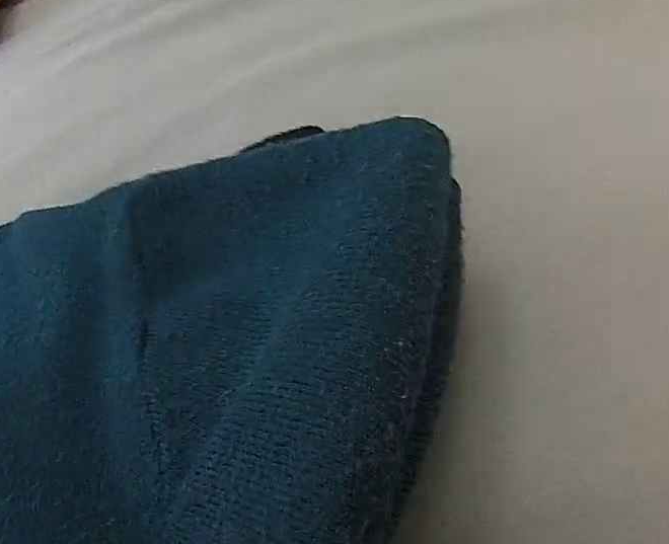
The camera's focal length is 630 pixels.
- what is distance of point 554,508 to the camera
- roughly 11.2 centimeters
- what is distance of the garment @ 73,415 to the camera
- roughly 13.2 centimeters
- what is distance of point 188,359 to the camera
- roughly 13.2 centimeters
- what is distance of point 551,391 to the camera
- roughly 12.6 centimeters
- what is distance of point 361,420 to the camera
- roughly 9.9 centimeters
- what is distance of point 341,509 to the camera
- roughly 8.9 centimeters
